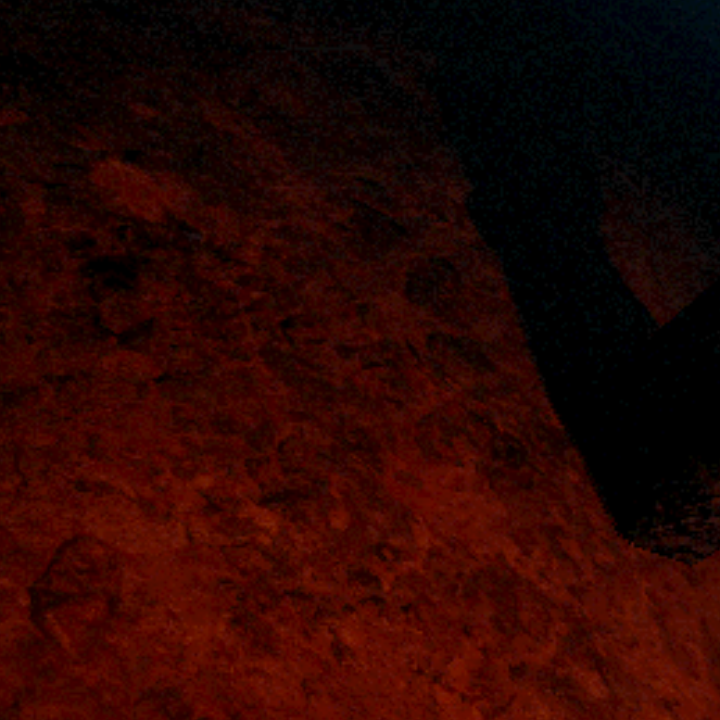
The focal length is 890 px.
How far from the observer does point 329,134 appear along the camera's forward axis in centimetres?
303

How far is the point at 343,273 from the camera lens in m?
2.51

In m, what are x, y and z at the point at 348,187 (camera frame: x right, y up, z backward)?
(-0.06, 0.52, -2.86)

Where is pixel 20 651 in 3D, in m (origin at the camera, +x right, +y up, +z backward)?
(-0.47, -0.41, -1.15)

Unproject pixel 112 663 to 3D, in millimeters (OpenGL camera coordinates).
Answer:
(-361, -446, -1230)

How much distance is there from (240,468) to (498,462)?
0.79m

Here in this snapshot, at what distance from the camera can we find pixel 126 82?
256 centimetres

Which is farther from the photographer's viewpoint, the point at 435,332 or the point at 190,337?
the point at 435,332

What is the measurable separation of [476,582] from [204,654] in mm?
732

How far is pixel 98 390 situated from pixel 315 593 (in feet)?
1.87

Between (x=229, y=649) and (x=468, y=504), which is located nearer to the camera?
(x=229, y=649)

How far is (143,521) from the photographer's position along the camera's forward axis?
1485 millimetres

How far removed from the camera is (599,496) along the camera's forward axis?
2428mm

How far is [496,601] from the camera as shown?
1.89 meters

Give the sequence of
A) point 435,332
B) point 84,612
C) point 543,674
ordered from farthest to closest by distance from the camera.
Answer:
point 435,332 > point 543,674 > point 84,612

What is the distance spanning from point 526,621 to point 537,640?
46 mm

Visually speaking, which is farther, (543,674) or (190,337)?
(190,337)

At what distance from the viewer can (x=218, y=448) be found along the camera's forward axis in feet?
5.74

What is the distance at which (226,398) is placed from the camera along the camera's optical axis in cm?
186

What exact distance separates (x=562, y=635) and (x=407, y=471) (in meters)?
0.46

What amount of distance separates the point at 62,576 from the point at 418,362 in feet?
4.27

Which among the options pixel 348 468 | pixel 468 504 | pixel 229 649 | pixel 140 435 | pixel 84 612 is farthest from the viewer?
pixel 468 504

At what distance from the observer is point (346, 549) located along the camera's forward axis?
174cm
